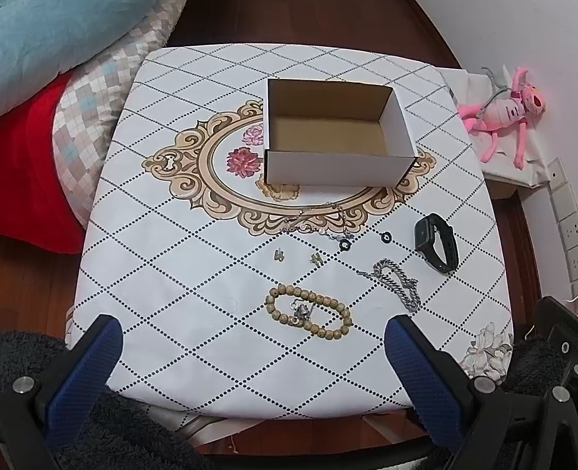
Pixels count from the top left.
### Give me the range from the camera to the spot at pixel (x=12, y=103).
Looks like 31.5 cm.

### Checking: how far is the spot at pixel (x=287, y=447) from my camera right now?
I'd say 63.5 cm.

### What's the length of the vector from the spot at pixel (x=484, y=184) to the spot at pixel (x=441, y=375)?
They're about 44.9 cm apart.

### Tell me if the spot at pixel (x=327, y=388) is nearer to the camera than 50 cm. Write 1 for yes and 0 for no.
1

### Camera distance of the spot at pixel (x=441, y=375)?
Roughly 7.7 cm.

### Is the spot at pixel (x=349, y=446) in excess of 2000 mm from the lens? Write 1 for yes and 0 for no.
0

